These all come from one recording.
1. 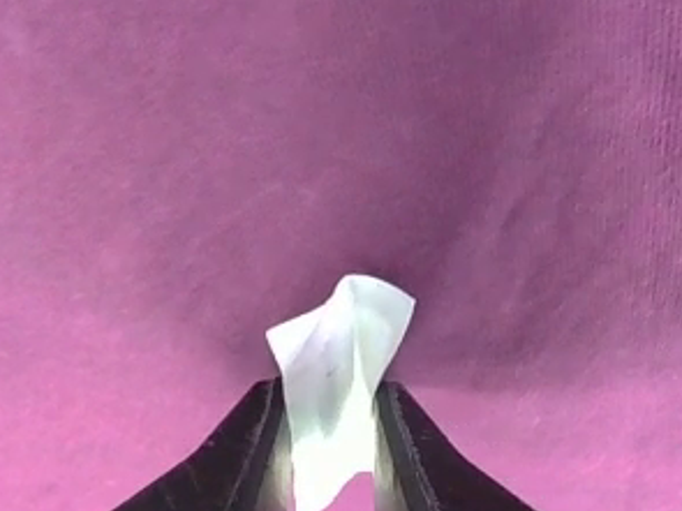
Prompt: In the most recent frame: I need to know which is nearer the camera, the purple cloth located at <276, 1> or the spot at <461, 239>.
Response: purple cloth located at <276, 1>

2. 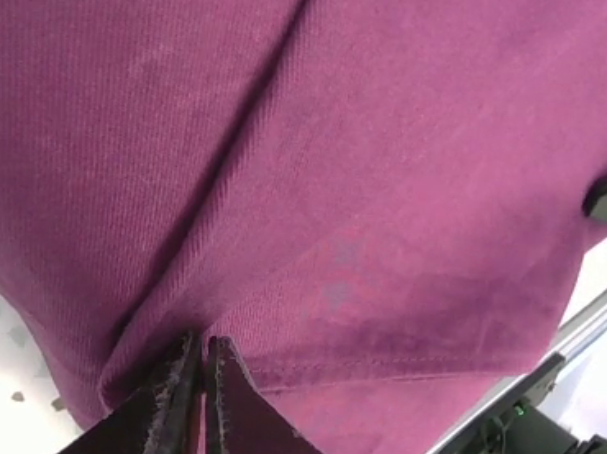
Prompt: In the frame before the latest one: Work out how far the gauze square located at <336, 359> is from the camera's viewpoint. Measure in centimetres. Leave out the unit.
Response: 13.9

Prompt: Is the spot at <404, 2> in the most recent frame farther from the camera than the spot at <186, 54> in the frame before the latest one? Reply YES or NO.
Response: YES

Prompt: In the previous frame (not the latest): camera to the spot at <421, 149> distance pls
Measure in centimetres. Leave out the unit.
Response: 10.5

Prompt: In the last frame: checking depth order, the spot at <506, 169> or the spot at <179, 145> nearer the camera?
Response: spot at <179, 145>

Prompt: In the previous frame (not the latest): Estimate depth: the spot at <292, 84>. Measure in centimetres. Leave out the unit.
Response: 9.8

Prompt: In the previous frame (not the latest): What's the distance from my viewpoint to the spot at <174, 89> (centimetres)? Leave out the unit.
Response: 10.0

